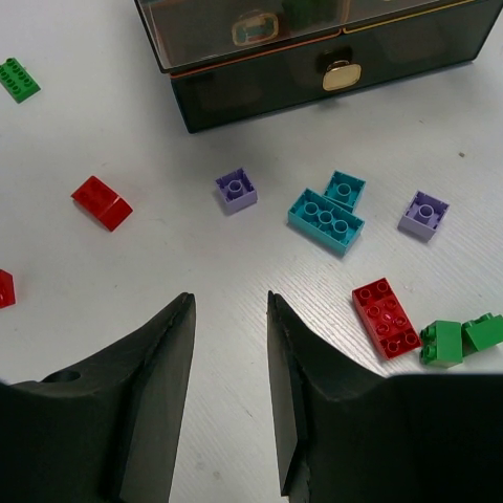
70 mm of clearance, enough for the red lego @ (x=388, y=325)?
yep
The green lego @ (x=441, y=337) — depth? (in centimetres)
approx. 31.8 cm
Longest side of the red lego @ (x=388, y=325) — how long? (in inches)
approx. 2.5 in
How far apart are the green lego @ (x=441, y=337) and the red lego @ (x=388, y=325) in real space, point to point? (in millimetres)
approx. 41 mm
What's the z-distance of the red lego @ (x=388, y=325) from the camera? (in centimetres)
approx. 33.8 cm
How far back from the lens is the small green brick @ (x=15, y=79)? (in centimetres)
approx. 50.3 cm
